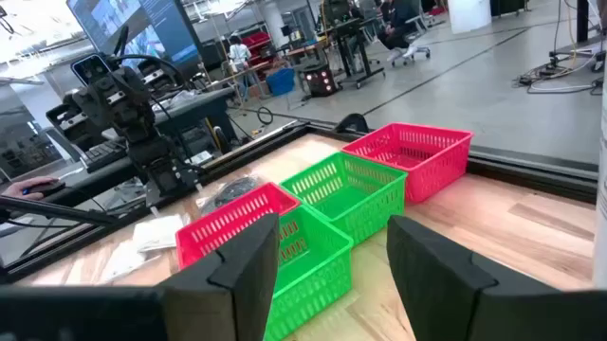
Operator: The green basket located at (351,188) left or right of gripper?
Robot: Right
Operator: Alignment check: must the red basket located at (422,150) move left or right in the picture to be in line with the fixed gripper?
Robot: Left
